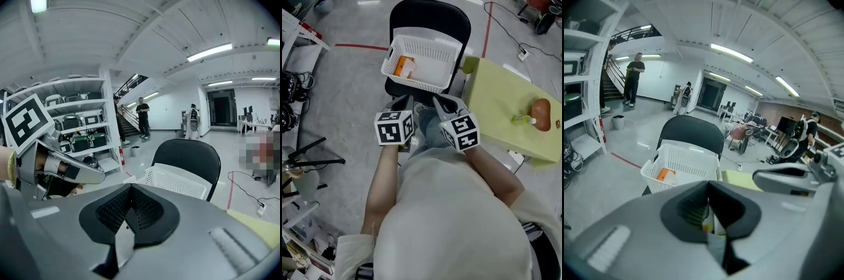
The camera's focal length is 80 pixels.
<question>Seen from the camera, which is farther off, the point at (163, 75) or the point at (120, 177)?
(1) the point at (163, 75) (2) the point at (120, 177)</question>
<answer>1</answer>
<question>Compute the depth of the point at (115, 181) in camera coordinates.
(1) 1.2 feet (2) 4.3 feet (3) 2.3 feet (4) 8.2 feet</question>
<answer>2</answer>
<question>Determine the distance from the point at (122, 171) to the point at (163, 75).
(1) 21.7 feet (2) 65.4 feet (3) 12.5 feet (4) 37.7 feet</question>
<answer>3</answer>
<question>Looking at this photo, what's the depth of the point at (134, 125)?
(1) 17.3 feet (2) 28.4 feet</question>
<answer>1</answer>
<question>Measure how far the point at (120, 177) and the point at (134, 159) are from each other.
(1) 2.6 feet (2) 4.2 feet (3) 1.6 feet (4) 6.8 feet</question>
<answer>1</answer>
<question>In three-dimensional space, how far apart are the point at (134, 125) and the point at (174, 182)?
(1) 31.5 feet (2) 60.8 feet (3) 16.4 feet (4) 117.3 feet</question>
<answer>3</answer>
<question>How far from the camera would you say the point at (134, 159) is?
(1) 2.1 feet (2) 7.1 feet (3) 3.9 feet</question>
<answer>2</answer>
